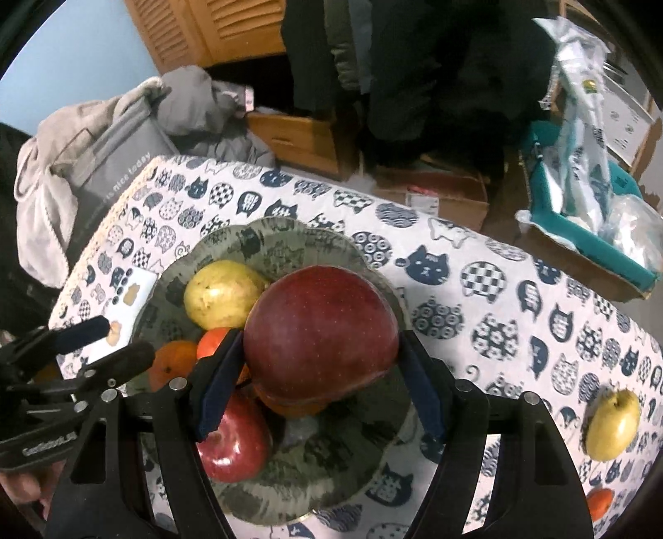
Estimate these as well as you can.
**Question:** Is the spot at pixel [218, 309] more in the foreground than the spot at pixel [321, 129]? True or false?
**Answer:** true

**Question:** Give me the depth of the spot at pixel [393, 451].
**Answer:** 5.6 inches

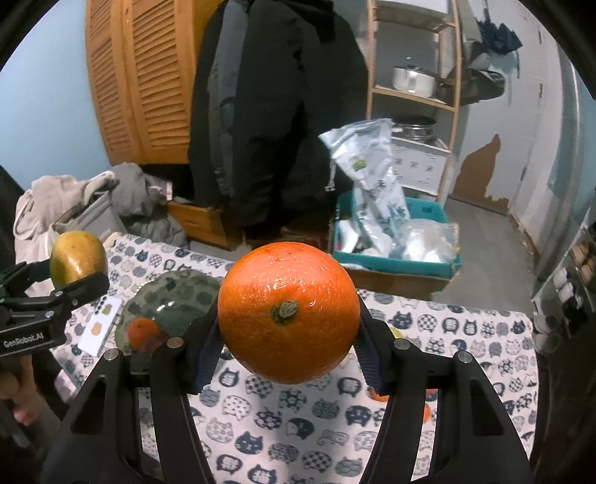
**Question:** Is the spot at pixel [469, 200] more in the foreground than the spot at pixel [297, 45]? True or false?
**Answer:** false

**Question:** Give me the depth of the spot at pixel [215, 102].
**Answer:** 20.1 inches

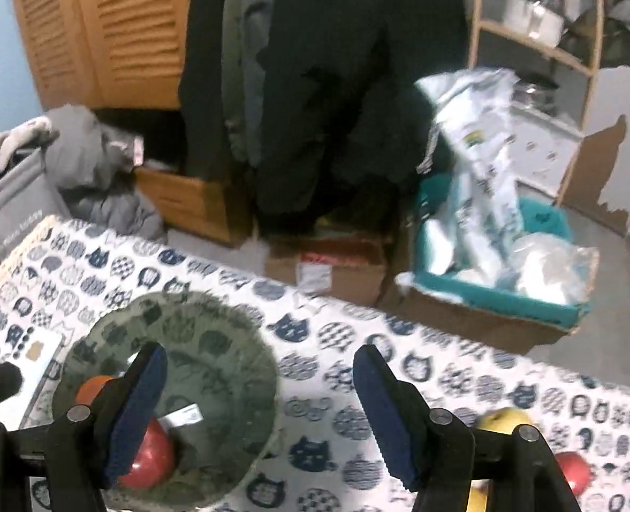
**Question:** Is the spot at pixel [328, 344] more in the foreground than the spot at pixel [484, 29]? True or false?
**Answer:** true

**Question:** Give me the depth of the spot at pixel [96, 434].
**Answer:** 2.3 inches

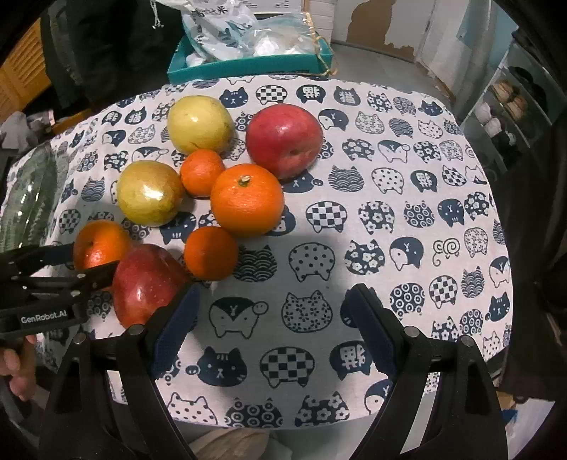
**Question:** Is the spot at pixel [349, 408] more in the foreground than the spot at pixel [391, 343]? True or false?
**Answer:** false

**Question:** Give me the depth of the spot at pixel [350, 120].
**Answer:** 9.7 inches

